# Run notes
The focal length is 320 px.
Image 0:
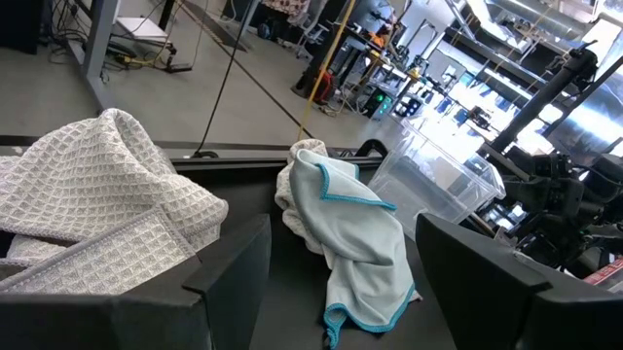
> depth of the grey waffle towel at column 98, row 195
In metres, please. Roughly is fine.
0.2 meters.
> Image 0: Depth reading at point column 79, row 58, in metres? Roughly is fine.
2.0 meters.
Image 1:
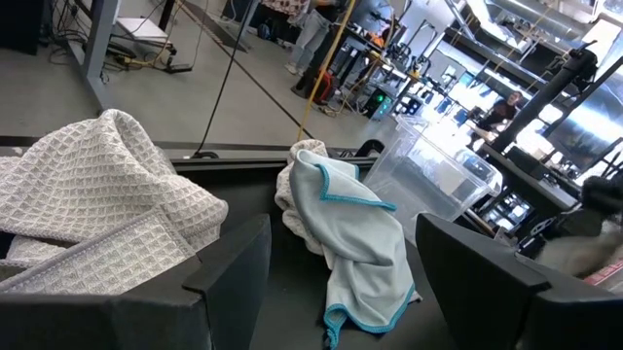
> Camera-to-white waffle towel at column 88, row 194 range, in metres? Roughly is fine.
0.2 meters.
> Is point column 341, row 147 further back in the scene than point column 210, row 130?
Yes.
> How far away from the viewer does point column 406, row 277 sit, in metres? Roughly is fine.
0.4 meters.
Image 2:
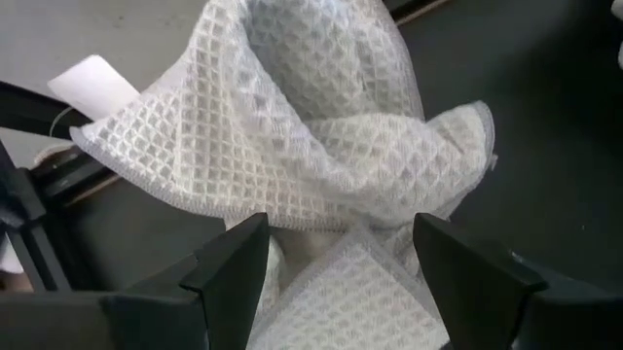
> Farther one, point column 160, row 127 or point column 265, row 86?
Point column 160, row 127.
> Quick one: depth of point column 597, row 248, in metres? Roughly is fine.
0.2 meters.
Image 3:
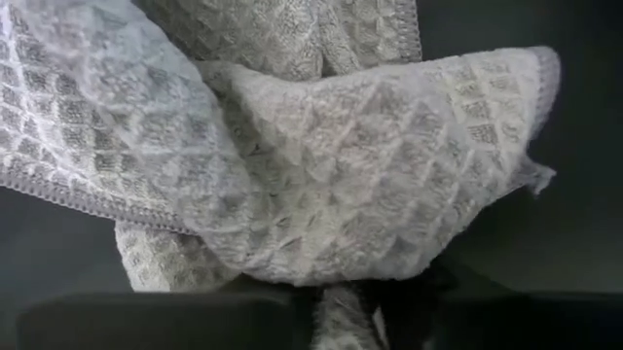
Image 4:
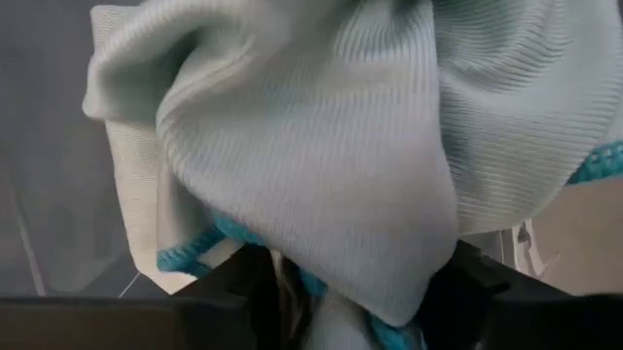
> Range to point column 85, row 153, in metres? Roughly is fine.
0.2 meters.
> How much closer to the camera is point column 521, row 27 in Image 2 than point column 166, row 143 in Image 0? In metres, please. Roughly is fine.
1.7 meters.
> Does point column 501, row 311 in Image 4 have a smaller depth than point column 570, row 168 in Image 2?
Yes.
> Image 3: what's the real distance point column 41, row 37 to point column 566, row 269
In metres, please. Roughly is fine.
0.2 meters.
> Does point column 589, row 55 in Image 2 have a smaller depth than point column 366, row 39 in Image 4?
No.
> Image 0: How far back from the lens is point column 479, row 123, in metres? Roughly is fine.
4.2 meters.
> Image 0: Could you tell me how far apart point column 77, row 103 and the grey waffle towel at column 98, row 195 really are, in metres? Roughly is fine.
2.0 meters.
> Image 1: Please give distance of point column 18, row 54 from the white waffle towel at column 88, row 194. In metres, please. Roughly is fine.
2.4 meters.
